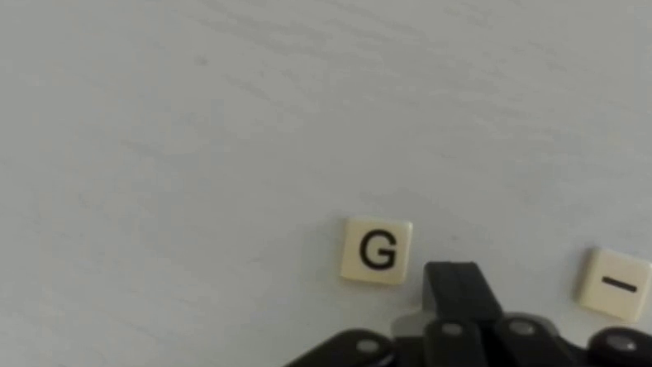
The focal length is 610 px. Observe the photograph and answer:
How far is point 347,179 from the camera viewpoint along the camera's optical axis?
0.178m

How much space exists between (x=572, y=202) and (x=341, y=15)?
8.8 centimetres

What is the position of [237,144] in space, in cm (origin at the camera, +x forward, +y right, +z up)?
(17.8, -2.5, 1.1)

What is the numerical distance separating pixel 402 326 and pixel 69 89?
117 mm

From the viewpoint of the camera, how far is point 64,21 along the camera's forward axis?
0.585ft

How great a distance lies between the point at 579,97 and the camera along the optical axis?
0.597 feet

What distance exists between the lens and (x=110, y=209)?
17.5 cm

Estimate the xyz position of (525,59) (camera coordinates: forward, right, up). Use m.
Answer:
(0.182, 0.059, 0.037)

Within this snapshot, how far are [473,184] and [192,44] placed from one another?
0.092 m

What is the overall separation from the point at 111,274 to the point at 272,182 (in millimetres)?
53

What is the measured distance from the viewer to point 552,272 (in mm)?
179

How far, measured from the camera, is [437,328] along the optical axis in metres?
0.126

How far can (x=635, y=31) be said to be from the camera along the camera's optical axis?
0.184 m

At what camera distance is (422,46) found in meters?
0.181

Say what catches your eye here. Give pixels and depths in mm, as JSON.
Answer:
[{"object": "single bar", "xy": [616, 283], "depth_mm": 176}]
